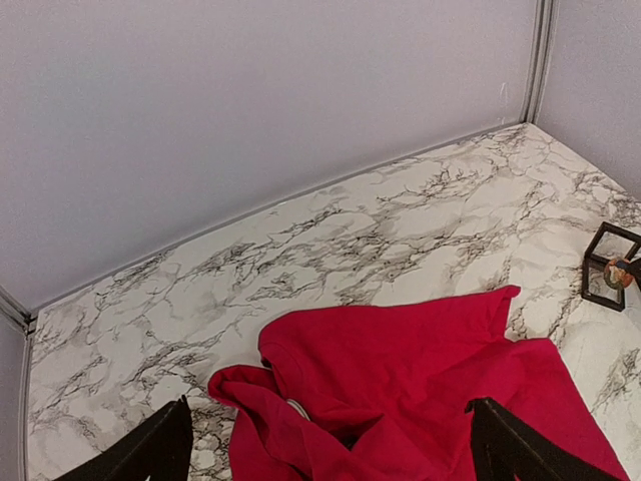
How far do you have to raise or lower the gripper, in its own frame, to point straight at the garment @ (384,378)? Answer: Down by 175 millimeters.
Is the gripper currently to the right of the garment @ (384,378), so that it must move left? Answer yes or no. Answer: No.
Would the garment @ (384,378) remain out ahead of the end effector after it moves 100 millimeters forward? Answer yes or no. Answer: Yes.
